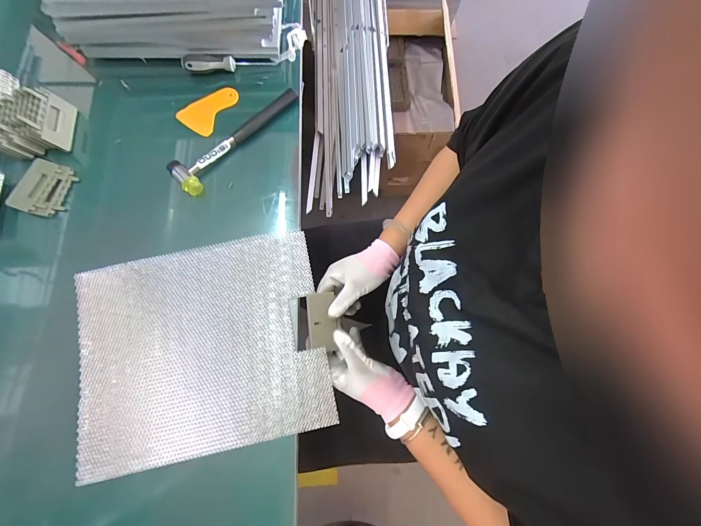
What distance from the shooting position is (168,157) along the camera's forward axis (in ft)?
2.478

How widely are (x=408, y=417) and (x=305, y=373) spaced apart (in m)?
0.147

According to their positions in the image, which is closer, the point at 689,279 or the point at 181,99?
the point at 689,279

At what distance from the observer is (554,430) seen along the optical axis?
20.8cm

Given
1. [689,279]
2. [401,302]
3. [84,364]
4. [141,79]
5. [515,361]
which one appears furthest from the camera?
[141,79]

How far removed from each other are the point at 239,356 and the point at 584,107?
445 mm

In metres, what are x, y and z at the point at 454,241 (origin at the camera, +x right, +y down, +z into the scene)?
(0.097, -0.020, 0.294)

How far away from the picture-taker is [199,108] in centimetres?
53.8

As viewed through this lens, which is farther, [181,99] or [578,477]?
[181,99]

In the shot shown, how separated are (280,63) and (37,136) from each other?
1.326ft

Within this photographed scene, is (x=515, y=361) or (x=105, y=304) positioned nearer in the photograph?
(x=515, y=361)

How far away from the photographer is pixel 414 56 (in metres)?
1.070

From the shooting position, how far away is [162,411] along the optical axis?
1.361 ft

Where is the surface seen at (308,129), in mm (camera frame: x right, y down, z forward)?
(-136, -439, 1035)

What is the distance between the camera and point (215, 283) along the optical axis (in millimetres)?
460

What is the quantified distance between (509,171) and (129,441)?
1.735ft

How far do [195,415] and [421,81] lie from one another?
1164 millimetres

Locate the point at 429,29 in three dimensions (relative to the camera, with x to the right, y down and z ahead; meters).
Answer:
(0.289, -0.853, 1.148)

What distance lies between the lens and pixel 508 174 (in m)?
0.255

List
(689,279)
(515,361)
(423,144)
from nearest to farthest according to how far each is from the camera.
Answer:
(689,279), (515,361), (423,144)

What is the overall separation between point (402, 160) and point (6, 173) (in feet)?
2.766

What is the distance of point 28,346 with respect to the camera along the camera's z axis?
1.782 ft

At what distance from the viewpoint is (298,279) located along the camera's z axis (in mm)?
464
